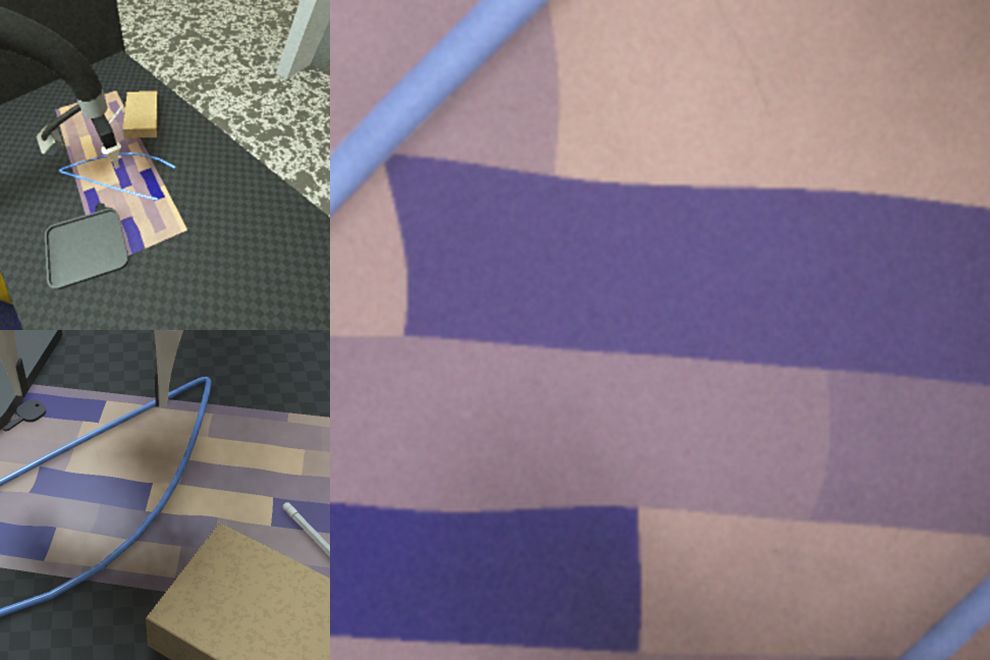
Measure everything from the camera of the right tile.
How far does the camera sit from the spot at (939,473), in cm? 22.2 cm
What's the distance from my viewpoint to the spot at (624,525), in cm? 23.6 cm
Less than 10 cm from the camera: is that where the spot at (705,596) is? No
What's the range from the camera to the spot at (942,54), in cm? 18.1 cm
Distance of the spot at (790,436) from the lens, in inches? 8.7 in
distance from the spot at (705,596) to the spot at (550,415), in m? 0.044 m
